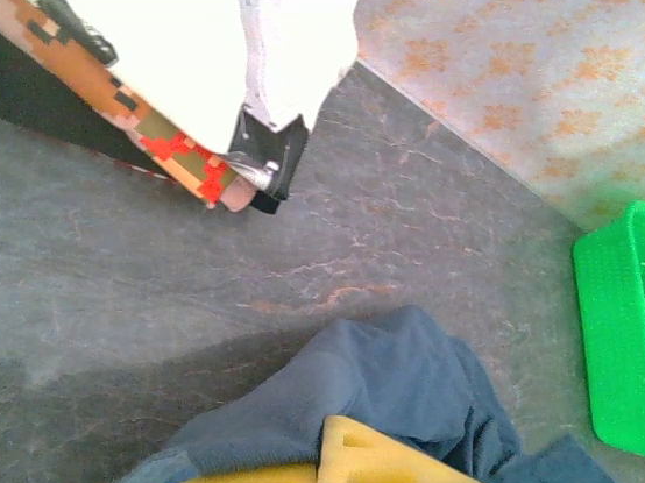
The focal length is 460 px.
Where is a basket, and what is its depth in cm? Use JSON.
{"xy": [632, 264], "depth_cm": 60.2}
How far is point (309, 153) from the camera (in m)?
0.450
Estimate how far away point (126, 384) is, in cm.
31.9
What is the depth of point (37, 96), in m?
0.287
